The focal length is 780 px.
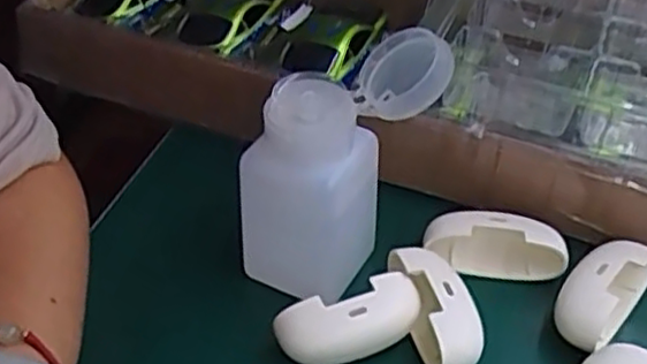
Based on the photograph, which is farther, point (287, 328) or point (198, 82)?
point (198, 82)

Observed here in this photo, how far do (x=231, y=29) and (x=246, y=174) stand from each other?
0.182 m

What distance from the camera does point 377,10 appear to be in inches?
21.99

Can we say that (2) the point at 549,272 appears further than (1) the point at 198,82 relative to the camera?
No

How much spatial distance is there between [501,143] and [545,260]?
0.206ft

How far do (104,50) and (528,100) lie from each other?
26.4 centimetres

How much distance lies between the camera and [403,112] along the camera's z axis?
1.111ft

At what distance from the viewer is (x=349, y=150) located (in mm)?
343

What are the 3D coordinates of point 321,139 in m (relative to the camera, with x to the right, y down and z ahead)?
(-0.001, -0.018, 0.336)

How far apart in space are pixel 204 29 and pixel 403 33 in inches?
7.77

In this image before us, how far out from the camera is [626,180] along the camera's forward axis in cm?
37.2

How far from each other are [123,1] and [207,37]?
0.254 ft

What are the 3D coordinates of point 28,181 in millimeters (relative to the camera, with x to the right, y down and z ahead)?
(-141, 0, 367)

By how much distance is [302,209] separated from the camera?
0.346 meters

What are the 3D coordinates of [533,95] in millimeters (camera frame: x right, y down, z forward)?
(104, -43, 388)

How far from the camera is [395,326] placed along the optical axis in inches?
14.07

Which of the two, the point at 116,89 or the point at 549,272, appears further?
the point at 116,89

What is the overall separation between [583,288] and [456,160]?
9.7 cm

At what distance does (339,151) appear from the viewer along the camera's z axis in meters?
0.340

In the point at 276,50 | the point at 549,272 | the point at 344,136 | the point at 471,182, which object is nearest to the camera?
the point at 344,136

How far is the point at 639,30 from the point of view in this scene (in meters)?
0.466

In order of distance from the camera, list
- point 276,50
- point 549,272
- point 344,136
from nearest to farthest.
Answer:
point 344,136, point 549,272, point 276,50

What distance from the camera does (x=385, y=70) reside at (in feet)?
1.155
